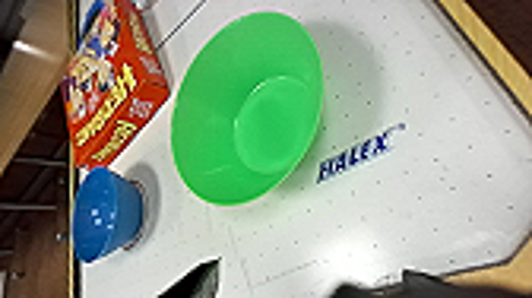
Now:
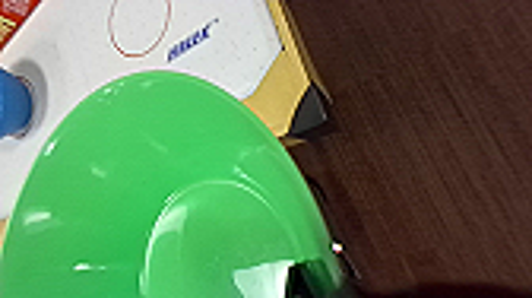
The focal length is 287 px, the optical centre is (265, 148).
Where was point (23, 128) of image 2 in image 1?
[133, 237]
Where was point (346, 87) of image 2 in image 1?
hidden
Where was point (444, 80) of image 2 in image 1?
out of view
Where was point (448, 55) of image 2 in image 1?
out of view
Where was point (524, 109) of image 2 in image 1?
out of view
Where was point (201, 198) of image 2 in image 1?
out of view
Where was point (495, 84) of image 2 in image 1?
out of view
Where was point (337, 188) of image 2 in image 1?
out of view
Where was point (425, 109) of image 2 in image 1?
out of view
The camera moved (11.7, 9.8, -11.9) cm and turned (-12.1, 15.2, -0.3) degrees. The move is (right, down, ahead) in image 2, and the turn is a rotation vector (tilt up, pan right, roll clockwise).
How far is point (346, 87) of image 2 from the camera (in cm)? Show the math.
Match in image 1: hidden, so can't triangulate
Depth: about 104.7 cm
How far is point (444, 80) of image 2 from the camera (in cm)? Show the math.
Match in image 1: out of view, so can't triangulate
Depth: about 92.3 cm
